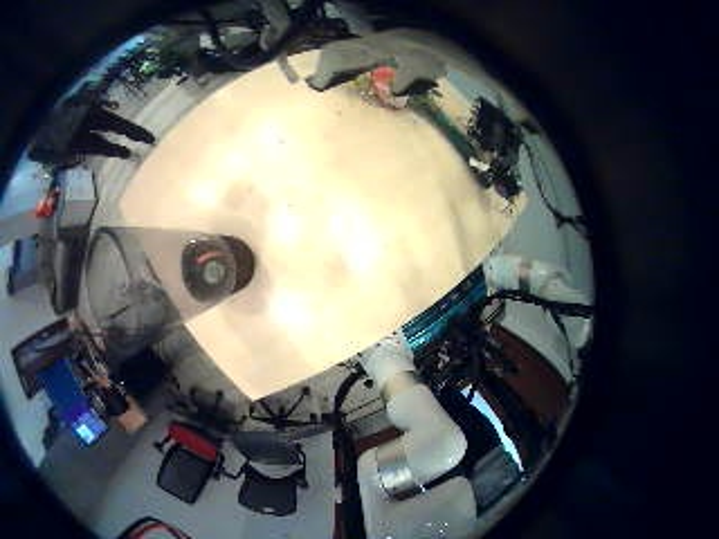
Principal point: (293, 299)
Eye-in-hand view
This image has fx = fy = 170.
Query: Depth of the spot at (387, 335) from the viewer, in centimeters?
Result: 38.0
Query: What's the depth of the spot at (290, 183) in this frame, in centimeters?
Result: 28.3
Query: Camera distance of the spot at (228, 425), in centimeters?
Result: 154.9
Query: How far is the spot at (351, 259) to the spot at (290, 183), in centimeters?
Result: 18.9
